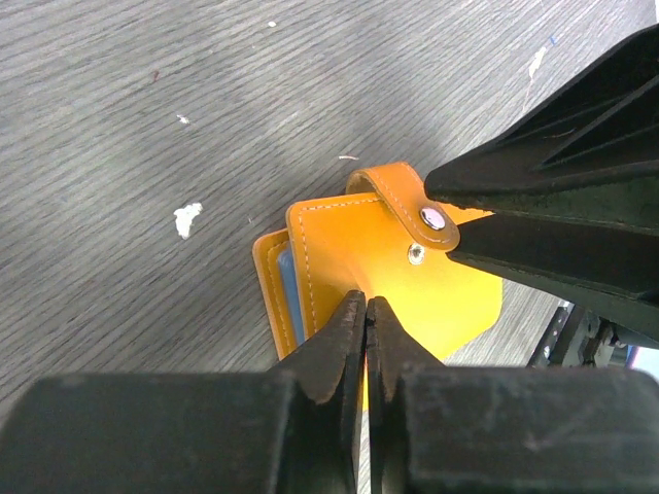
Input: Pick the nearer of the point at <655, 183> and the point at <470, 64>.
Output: point at <655, 183>
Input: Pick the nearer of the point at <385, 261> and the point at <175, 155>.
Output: point at <175, 155>
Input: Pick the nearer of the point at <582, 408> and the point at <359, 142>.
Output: point at <582, 408>
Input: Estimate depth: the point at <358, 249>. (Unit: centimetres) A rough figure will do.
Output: 15
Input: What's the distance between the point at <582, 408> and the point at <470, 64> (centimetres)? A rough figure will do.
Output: 21
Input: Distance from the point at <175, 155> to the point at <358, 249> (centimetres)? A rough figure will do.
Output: 6
